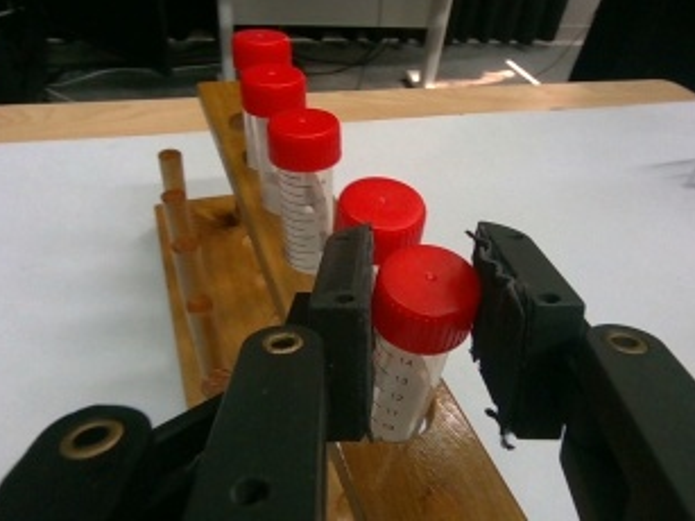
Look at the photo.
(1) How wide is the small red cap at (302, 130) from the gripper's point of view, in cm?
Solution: Close to 1.9 cm.
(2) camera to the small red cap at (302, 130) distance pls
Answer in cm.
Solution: I'd say 13.4 cm.
